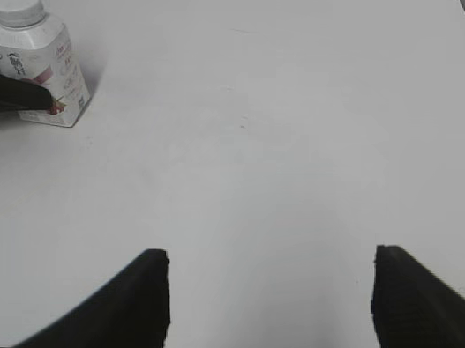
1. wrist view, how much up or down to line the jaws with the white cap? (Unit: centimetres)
up by 6 cm
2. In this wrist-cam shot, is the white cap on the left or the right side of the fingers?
left
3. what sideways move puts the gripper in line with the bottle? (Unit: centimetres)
left by 21 cm
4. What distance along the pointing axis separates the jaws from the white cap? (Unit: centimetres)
31 cm
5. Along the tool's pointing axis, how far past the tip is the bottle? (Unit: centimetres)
32 cm
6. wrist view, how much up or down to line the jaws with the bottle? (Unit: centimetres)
up by 2 cm
